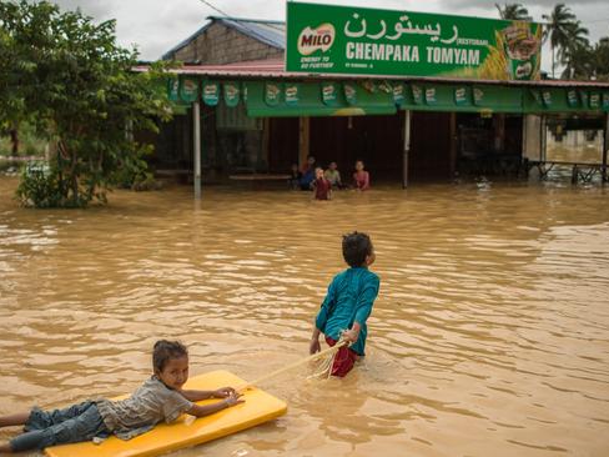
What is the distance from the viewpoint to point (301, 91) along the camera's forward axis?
60.0ft

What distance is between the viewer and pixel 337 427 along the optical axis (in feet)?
14.4

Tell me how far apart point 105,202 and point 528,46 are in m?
12.9

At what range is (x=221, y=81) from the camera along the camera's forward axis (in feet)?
56.2

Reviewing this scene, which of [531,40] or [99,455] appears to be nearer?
[99,455]

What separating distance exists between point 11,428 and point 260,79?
14.0 m

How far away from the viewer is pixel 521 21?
21.9 m

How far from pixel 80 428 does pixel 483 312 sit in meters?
4.01

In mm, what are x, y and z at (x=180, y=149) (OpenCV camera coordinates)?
(-3651, -2332, 22519)

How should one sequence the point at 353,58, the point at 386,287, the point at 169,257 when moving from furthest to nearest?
the point at 353,58 > the point at 169,257 > the point at 386,287

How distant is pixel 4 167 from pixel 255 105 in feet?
48.7

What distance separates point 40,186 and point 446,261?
8811 mm

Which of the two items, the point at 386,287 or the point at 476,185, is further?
the point at 476,185

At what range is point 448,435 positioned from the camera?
13.9ft

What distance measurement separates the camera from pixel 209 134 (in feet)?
73.0

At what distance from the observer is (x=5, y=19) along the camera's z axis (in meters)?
13.9

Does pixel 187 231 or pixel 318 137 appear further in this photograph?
pixel 318 137

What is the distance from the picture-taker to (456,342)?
5972 mm

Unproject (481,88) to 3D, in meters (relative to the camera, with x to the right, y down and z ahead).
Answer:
(4.84, -3.85, 20.78)

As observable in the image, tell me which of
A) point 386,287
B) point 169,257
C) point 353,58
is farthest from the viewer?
point 353,58

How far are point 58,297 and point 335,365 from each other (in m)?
3.47

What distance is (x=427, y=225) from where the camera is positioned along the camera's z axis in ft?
42.0

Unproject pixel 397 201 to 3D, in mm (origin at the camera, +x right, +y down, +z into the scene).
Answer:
(2042, -589, 16689)
